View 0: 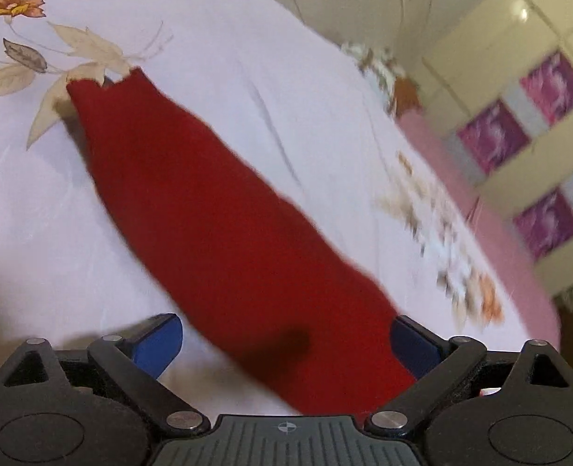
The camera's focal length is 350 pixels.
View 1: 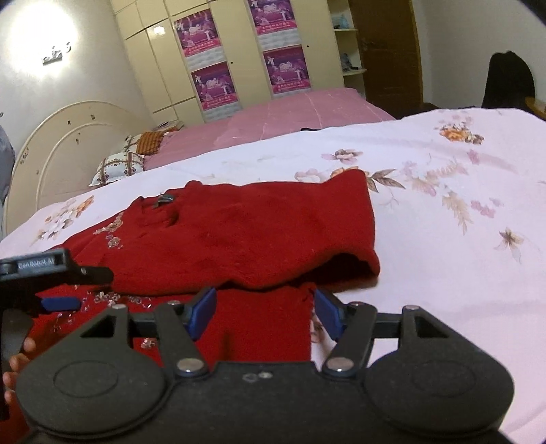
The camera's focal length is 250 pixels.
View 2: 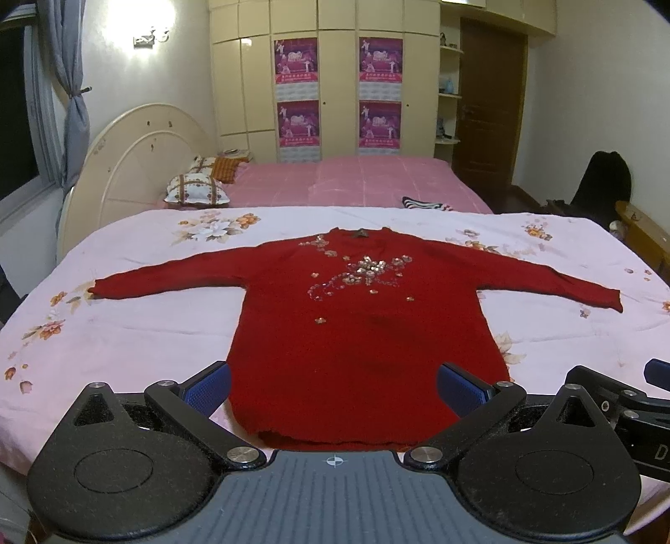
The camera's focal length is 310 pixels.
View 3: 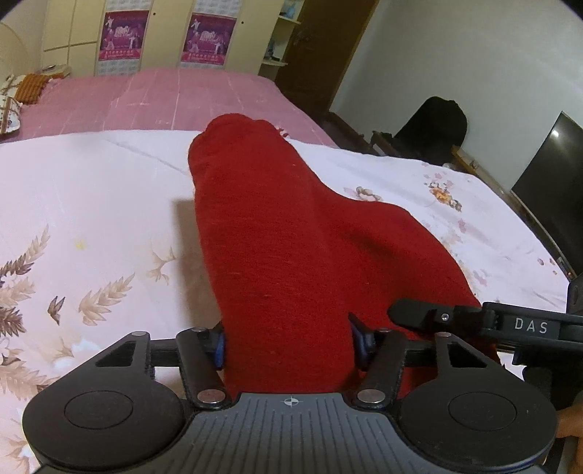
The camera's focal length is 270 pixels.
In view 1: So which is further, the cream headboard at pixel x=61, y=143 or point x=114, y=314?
Given the cream headboard at pixel x=61, y=143 and point x=114, y=314, the farther one from the lens is the cream headboard at pixel x=61, y=143.

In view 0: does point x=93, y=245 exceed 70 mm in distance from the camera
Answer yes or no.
yes

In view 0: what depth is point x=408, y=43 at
Point x=408, y=43 appears at a camera distance of 1745 mm.

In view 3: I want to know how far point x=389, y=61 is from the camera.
From the lens, point x=389, y=61 is about 2296 mm away.

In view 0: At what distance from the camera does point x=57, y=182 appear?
Point x=57, y=182 appears at a camera distance of 107 mm.

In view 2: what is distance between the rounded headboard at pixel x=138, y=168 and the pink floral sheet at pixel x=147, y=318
In the real scene, the rounded headboard at pixel x=138, y=168 and the pink floral sheet at pixel x=147, y=318 are separated by 1432 mm, point to point.

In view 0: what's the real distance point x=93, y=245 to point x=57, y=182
The distance from point x=93, y=245 to point x=57, y=182 is 28 mm.

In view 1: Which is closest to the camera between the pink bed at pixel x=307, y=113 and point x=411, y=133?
Comparing the pink bed at pixel x=307, y=113 with point x=411, y=133, the nearer to the camera is point x=411, y=133.

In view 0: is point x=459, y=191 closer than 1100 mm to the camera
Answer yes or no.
no

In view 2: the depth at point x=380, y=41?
In camera coordinates, point x=380, y=41 has a depth of 2069 mm.

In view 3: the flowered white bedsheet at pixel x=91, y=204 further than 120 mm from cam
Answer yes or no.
yes

